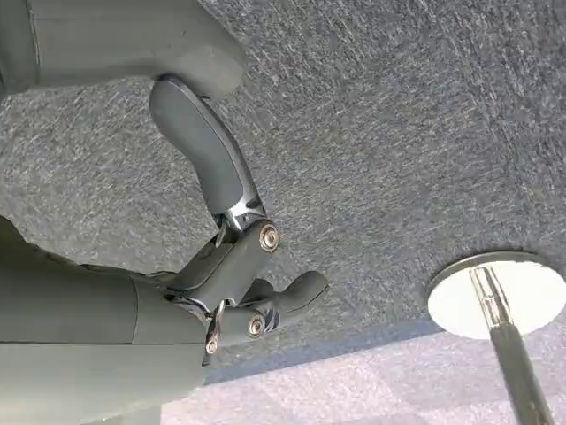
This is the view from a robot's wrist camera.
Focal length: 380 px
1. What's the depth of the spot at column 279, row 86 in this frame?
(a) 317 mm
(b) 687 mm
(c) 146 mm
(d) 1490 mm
b
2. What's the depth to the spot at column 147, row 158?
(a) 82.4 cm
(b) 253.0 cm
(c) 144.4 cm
a
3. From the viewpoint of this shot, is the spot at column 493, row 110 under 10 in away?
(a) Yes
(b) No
b
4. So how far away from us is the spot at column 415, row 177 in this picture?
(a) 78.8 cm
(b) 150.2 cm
a
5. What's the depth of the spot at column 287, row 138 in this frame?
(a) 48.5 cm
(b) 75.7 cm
b
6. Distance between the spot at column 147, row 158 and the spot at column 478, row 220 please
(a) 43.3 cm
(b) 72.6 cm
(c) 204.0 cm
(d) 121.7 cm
b
